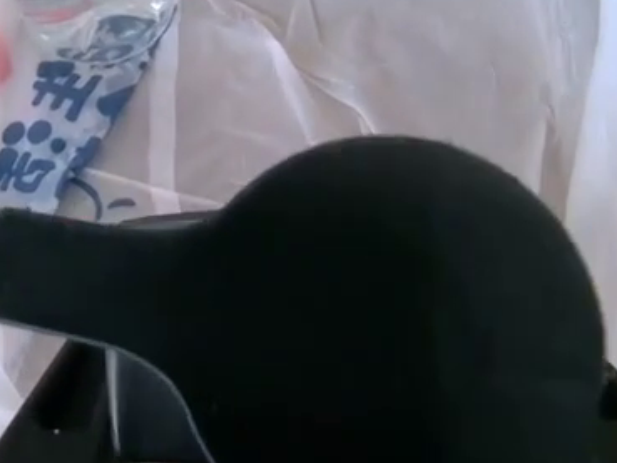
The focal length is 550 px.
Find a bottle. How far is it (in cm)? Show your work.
Pixel: (96, 27)
Edges: (27, 26), (168, 26)
Size in the image = 168 − 27 = 141 px
Actual size ≈ 5.3 cm
Distance from the camera = focal length × actual size / size in the image = 550 × 5.3 / 141 = 20.7 cm
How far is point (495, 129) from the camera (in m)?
0.196
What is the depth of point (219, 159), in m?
0.203
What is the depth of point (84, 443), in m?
0.080
